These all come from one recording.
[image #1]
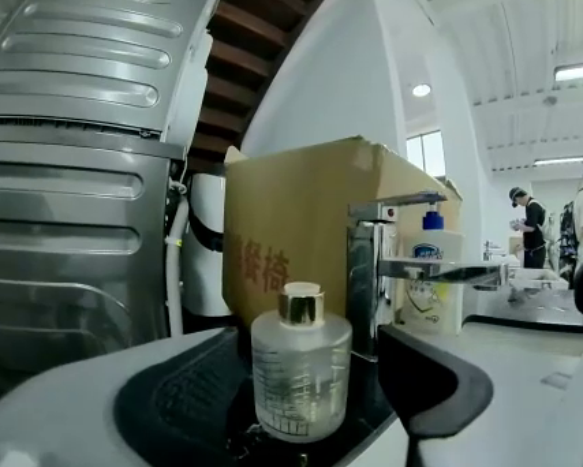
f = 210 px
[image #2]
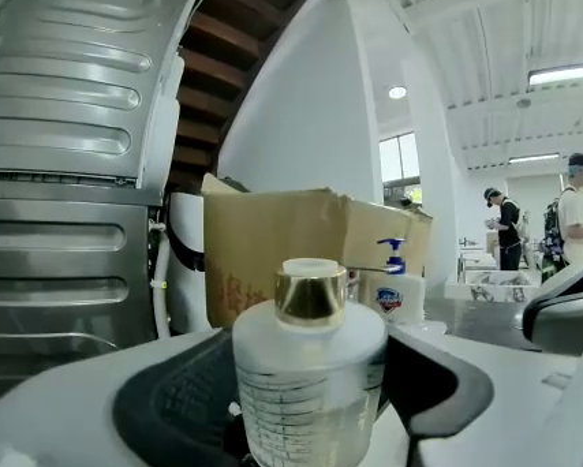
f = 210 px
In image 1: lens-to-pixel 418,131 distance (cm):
563.4
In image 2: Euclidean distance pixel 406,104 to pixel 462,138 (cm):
232.3
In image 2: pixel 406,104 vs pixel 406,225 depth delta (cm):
414.6
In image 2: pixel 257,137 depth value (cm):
150.4
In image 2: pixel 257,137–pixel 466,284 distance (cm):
165.1
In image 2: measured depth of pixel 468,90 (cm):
179.6
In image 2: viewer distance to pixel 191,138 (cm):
159.1
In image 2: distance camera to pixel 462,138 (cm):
300.7
